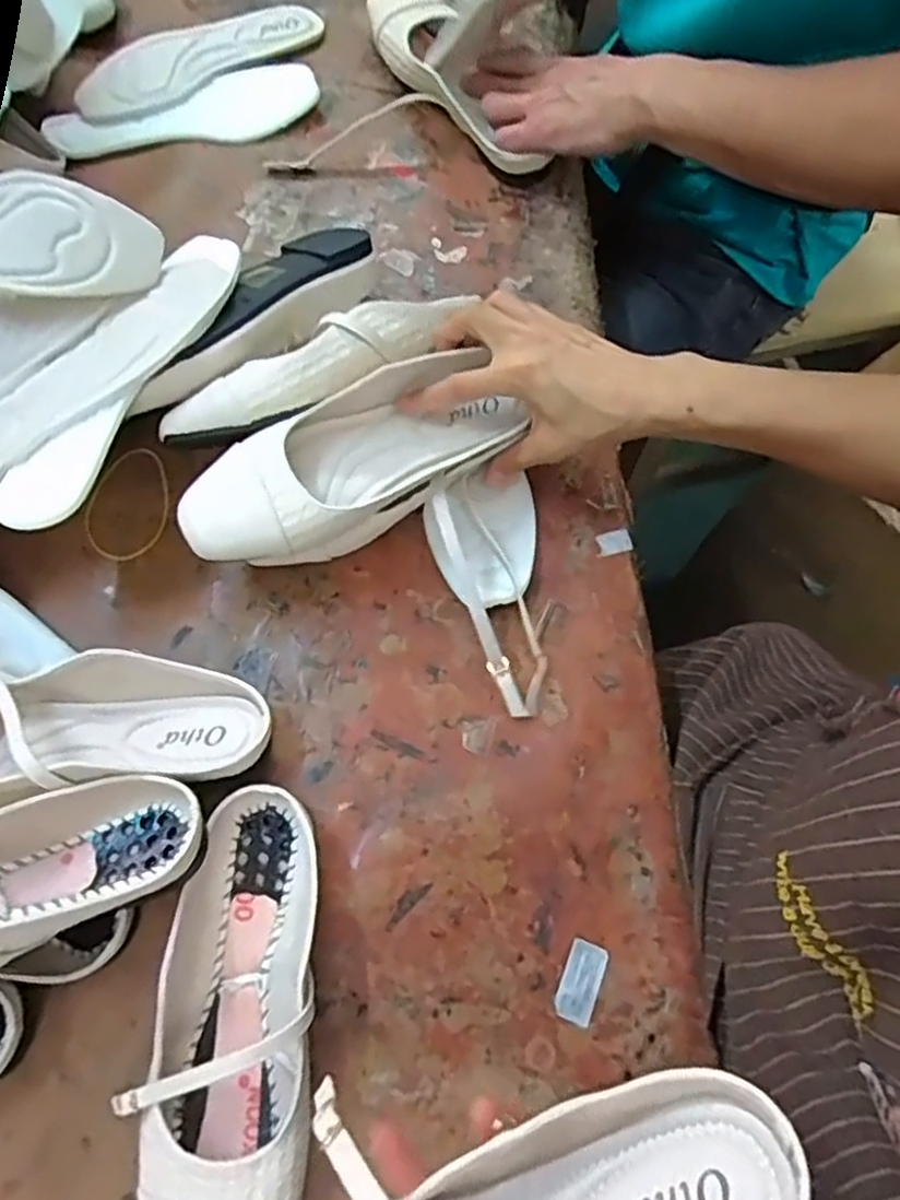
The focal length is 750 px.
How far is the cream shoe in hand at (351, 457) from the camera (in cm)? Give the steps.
Endpoints: (199, 557), (504, 399)
Actual size ≈ 21.2 cm
Size in the image = √((504 − 199)² + (557 − 399)²) = 343 px
Depth = focal length × actual size / size in the image = 750 × 21.2 / 343 = 46.4 cm
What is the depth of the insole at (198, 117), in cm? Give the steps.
Endpoints: (57, 151), (319, 86)
Actual size ≈ 23.0 cm
Size in the image = √((319 − 57)² + (151 − 86)²) = 270 px
Depth = focal length × actual size / size in the image = 750 × 23.0 / 270 = 63.9 cm
